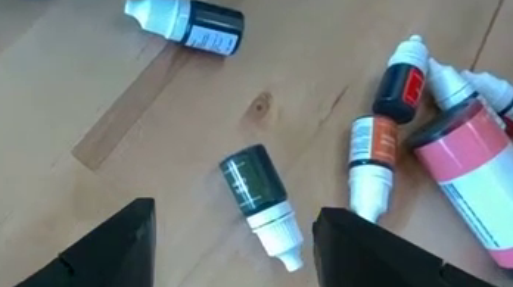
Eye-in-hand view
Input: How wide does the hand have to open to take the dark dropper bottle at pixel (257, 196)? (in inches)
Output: 0.7 inches
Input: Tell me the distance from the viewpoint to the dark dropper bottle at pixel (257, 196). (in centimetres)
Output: 17.7 centimetres
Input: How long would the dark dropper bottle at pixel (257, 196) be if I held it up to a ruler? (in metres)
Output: 0.050 metres
